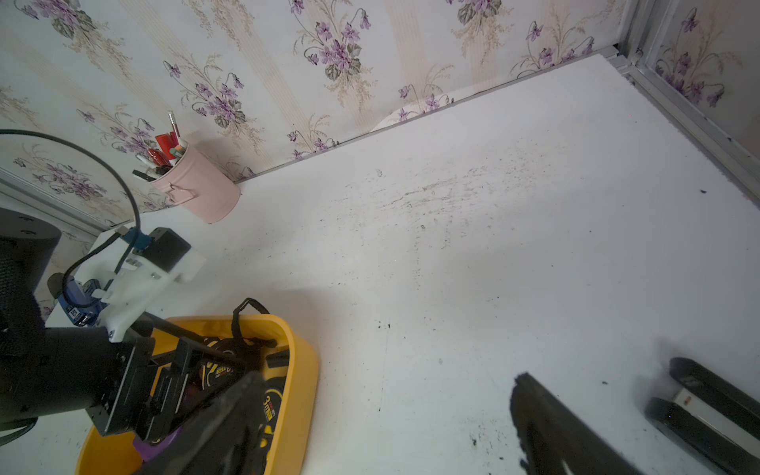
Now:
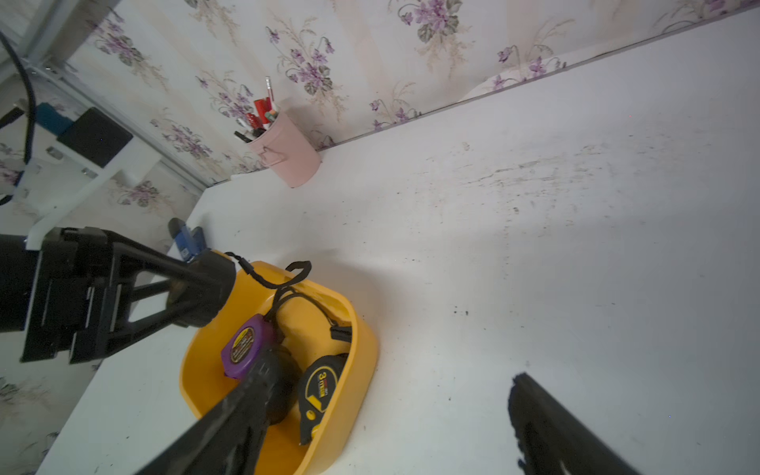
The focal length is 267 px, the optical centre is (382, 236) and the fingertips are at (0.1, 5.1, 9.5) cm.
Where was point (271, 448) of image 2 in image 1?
out of view
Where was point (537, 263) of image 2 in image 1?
[442, 272]
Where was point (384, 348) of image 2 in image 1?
[320, 372]
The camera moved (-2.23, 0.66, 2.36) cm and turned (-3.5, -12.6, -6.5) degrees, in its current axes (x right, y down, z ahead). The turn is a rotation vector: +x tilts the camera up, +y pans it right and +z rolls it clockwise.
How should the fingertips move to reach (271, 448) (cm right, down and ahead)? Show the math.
Match in image 1: out of view, so can't triangulate
Depth ≈ 26.8 cm
Right of the camera ≈ -11.2 cm
Down from the camera ≈ 20.0 cm
Offset = (right, down, depth) - fingertips = (-11.2, 20.0, 26.8) - (0.1, 5.1, 9.5) = (-11.3, 14.9, 17.3) cm
Is that point where the fingertips would close? no
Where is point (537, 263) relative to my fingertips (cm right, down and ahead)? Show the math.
Match in image 1: (442, 272)
Lens distortion: small
Without the rotation = (442, 272) rotated by (3.5, 12.6, 6.5) degrees = (503, 268)
Parallax in x = 503 - 537 = -34 px
Pixels from centre = 503 - 382 = 121 px
Depth = (focal length * move right - pixels from centre * move ahead) / parallax = (267 * (-2.23) - 121 * 2.36) / (-34) = (-595.41 - 285.56) / (-34) = -880.97 / (-34) = 25.9 cm
Right of the camera = (x - centre x) * depth / focal length = (537 - 382) * 25.9 / 267 = 15.0 cm
Down from the camera = (y - centre y) * depth / focal length = (263 - 236) * 25.9 / 267 = 2.6 cm
Offset = (right, down, depth) - fingertips = (15.0, 2.6, 25.9) - (0.1, 5.1, 9.5) = (14.9, -2.5, 16.4) cm
Is that point where the fingertips would close? no
